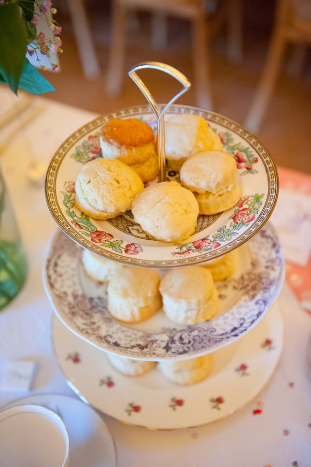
> How far does the gold rimmed plate at pixel (129, 232) lie from the point of view of this shot? (in mm) Number only.
509
> Tell me if the scone at pixel (106, 188) is nearer to the camera than 290 millimeters. (yes/no)
No
> what is distance between the scone at pixel (106, 188) and the spot at pixel (68, 186)
(in mm) Number only.
41
> In terms of depth, which comes first from the camera: the spot at pixel (302, 259) or the floral patterned plate at pixel (159, 329)?
floral patterned plate at pixel (159, 329)
> How far is the three-tier cake stand at pixel (157, 334) from me, looking through this camera? (in mm) Number only.
562
